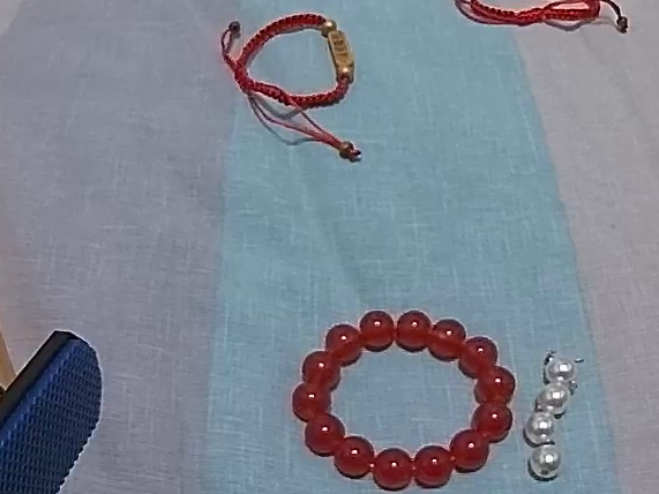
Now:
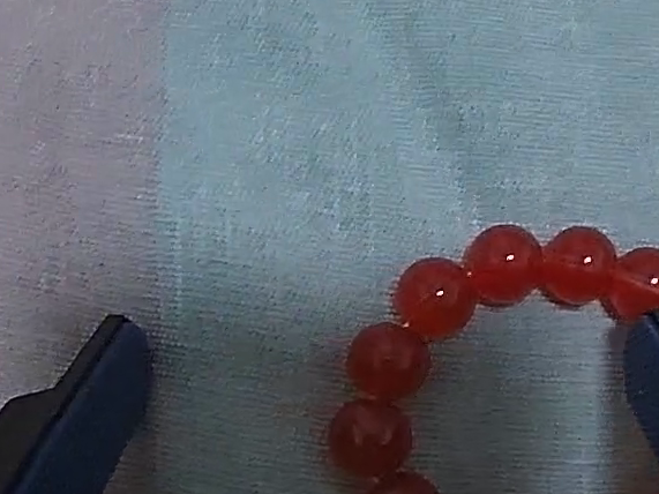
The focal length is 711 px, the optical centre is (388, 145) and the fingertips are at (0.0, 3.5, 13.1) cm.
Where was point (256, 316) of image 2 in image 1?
[261, 347]
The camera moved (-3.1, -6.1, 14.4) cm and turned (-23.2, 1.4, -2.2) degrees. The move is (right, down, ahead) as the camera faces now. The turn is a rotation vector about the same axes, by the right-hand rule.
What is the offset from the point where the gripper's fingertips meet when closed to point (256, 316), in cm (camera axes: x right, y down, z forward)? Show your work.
In image 1: (261, 347)
Lens distortion: small
Without the rotation = (261, 347) rotated by (23.2, -1.4, 2.2) degrees = (245, 48)
Parallax in y = 48 - 316 = -268 px
Pixels from centre = 48 - 145 = -97 px
Depth = (focal length × move down - pixels from centre × move ahead) / parallax = (711 × (-6.1) - (-97) × 14.4) / (-268) = (-4337.1 - (-1396.8)) / (-268) = -2940.3 / (-268) = 11.0 cm
Right of the camera = (x - centre x) × depth / focal length = (256 - 388) × 11.0 / 711 = -2.0 cm
Down from the camera = (y - centre y) × depth / focal length = (316 - 145) × 11.0 / 711 = 2.6 cm
From the fingertips = (right, down, depth) - fingertips = (-2.0, 2.6, 11.0) - (0.0, 3.5, 13.1) = (-2.0, -0.9, -2.1) cm
Between the fingers? maybe
